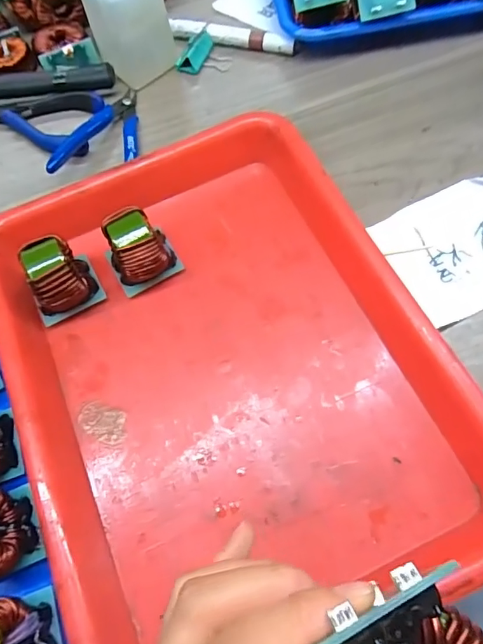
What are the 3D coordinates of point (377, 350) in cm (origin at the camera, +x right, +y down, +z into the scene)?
(9.1, 1.9, 30.5)

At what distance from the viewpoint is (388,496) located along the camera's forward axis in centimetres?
26.9

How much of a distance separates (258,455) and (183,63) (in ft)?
1.181

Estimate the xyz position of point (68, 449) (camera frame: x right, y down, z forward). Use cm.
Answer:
(-10.8, 8.0, 28.7)

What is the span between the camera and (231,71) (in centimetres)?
43.4

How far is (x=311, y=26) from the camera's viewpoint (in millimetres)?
416

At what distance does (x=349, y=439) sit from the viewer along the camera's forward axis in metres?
0.285

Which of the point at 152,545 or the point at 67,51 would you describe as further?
the point at 67,51

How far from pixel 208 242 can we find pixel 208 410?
0.129 m

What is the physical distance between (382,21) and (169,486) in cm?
42.0

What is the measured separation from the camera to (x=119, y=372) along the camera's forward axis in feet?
1.042

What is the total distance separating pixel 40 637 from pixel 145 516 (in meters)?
0.078

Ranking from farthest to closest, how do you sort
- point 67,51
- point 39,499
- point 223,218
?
point 67,51
point 223,218
point 39,499

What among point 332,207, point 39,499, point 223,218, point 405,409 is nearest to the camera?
point 39,499

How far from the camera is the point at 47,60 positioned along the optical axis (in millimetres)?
422

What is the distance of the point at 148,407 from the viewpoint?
30.5 centimetres

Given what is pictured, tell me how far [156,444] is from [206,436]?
3.3cm

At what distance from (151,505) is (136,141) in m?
0.297

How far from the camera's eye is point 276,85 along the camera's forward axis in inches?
16.70

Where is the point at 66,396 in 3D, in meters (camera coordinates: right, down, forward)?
(-0.119, 0.051, 0.311)

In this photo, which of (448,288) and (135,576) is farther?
(448,288)

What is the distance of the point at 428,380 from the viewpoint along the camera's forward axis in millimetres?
279

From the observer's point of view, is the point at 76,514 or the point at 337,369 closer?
the point at 76,514
